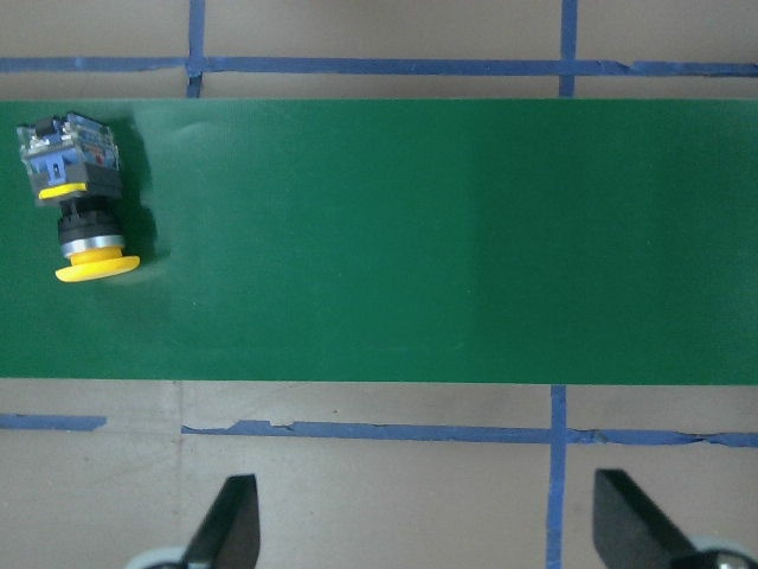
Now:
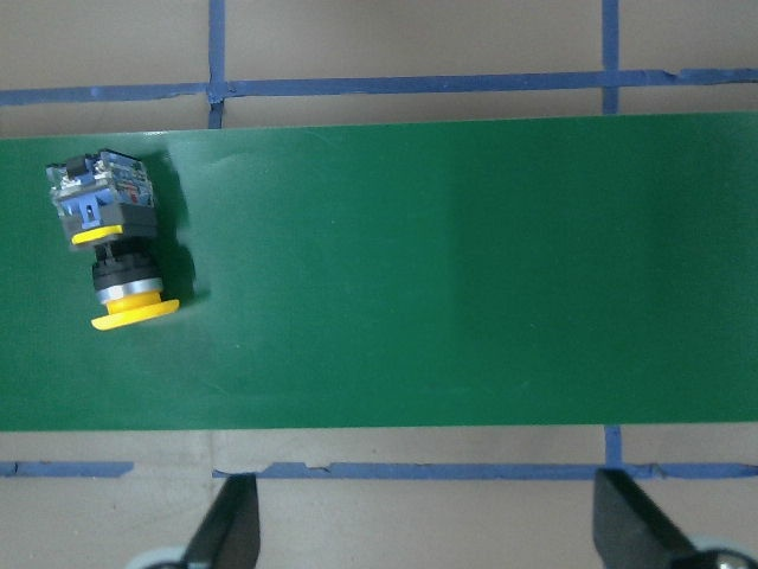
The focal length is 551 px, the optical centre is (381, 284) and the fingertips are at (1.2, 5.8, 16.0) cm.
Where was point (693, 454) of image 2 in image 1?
[633, 421]
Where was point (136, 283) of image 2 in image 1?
[99, 238]
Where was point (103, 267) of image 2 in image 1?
[68, 222]
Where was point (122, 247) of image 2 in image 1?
[87, 204]
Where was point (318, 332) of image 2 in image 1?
[271, 292]
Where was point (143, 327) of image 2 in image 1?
[105, 282]
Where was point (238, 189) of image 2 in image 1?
[200, 155]
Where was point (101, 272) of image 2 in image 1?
[65, 226]
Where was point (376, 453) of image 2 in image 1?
[336, 413]
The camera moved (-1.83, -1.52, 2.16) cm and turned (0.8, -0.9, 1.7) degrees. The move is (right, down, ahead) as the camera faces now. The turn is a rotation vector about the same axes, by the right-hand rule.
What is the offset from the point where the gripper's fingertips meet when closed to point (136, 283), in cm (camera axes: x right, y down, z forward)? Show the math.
Same point in image 1: (99, 238)
Lens distortion: small
Corrected for the turn = (99, 238) rotated by (-0.8, 0.9, -1.7) degrees = (109, 254)
Disparity in y = 254 - 283 = -29 px
Pixels from centre = 254 - 284 = -30 px
Depth = (focal length × move down - pixels from centre × move ahead) / disparity = (551 × (-1.52) - (-30) × 2.16) / (-29) = (-837.52 - (-64.8)) / (-29) = -772.72 / (-29) = 26.6 cm
Right of the camera = (x - centre x) × depth / focal length = (136 - 381) × 26.6 / 551 = -11.8 cm
Down from the camera = (y - centre y) × depth / focal length = (283 - 284) × 26.6 / 551 = 0.0 cm
Offset = (right, down, depth) - fingertips = (-11.8, 0.0, 26.6) - (1.2, 5.8, 16.0) = (-13.0, -5.8, 10.6) cm
Between the fingers? no
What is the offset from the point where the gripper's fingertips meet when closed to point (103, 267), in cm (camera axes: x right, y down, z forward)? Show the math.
Same point in image 1: (68, 222)
Lens distortion: small
Corrected for the turn = (68, 222) rotated by (-0.8, 0.9, -1.7) degrees = (78, 239)
Disparity in y = 239 - 267 = -28 px
Pixels from centre = 239 - 284 = -45 px
Depth = (focal length × move down - pixels from centre × move ahead) / disparity = (551 × (-1.52) - (-45) × 2.16) / (-28) = (-837.52 - (-97.2)) / (-28) = -740.32 / (-28) = 26.4 cm
Right of the camera = (x - centre x) × depth / focal length = (103 - 381) × 26.4 / 551 = -13.3 cm
Down from the camera = (y - centre y) × depth / focal length = (267 - 284) × 26.4 / 551 = -0.8 cm
Offset = (right, down, depth) - fingertips = (-13.3, -0.8, 26.4) - (1.2, 5.8, 16.0) = (-14.5, -6.6, 10.4) cm
Between the fingers? no
